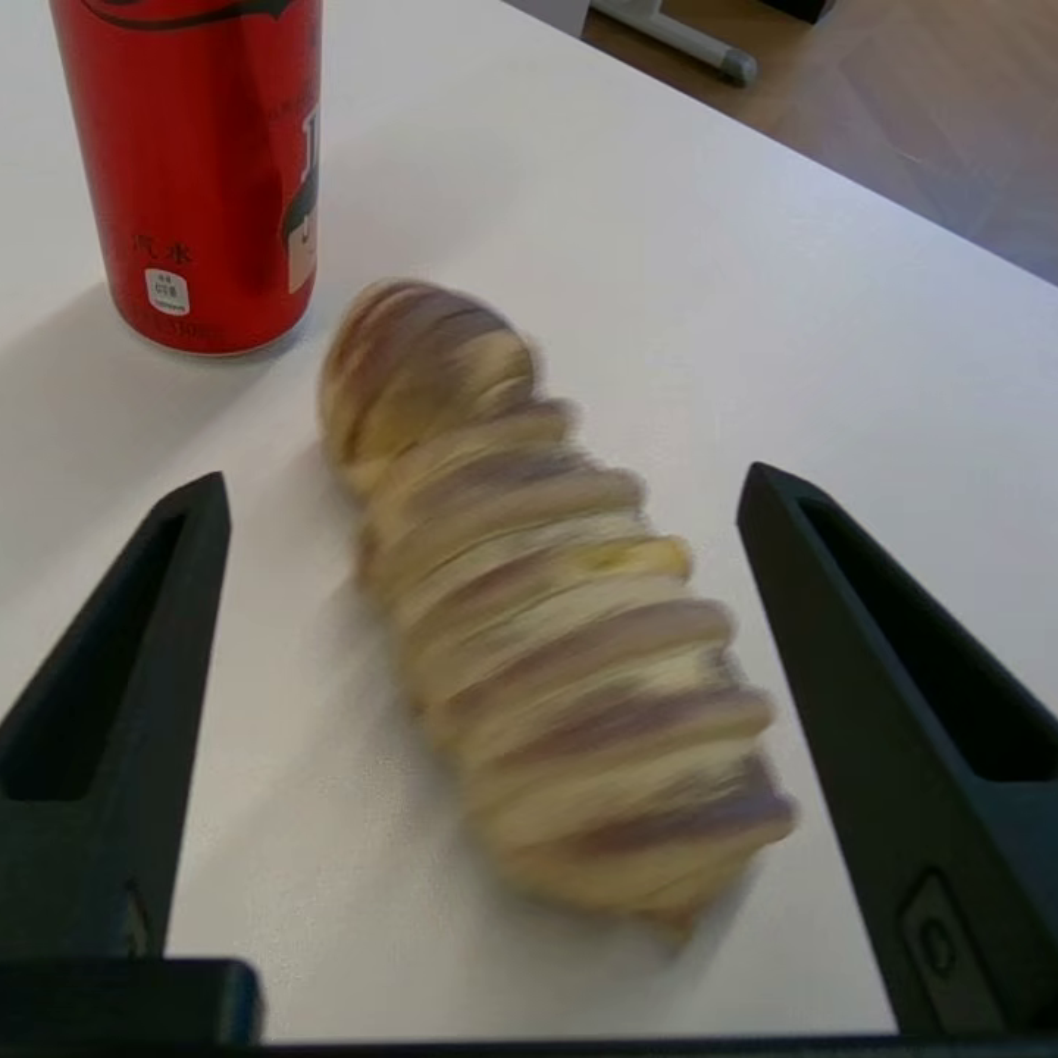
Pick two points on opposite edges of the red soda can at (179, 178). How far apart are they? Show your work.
True size ≈ 5.3 cm
Opposite edges: (87, 178), (318, 178)
Apparent size = 318 − 87 = 231 px
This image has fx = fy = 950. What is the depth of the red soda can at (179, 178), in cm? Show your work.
Depth = focal length × true size ÷ apparent size = 950 × 5.3 ÷ 231 = 21.8 cm
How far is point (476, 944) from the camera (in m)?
0.180
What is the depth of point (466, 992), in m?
0.175
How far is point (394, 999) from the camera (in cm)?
17.2
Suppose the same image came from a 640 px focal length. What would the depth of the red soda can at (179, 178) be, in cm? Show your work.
Depth = focal length × true size ÷ apparent size = 640 × 5.3 ÷ 231 = 14.7 cm
